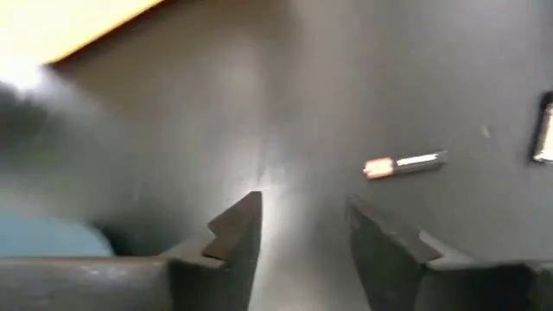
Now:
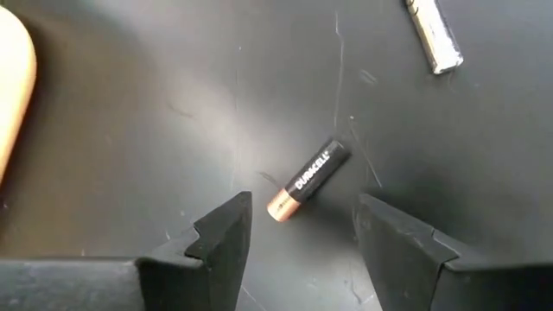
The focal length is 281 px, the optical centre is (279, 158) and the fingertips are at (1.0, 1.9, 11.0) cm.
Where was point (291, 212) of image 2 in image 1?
[380, 176]
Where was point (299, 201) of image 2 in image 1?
[392, 172]
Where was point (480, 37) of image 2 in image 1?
out of view
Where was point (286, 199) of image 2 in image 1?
[385, 166]
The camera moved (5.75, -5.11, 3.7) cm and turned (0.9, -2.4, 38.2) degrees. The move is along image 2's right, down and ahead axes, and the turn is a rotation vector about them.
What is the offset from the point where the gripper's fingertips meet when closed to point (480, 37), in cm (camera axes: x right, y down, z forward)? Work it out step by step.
In image 1: out of view, so can't triangulate
Depth: about 12.7 cm
Right of the camera: about 9.2 cm
Down from the camera: about -5.6 cm
Offset = (right, down, depth) - fingertips = (9.2, -5.6, 12.7) - (1.0, 1.9, 11.0) = (8.2, -7.5, 1.7) cm
Would the fingertips close on that exact spot? no
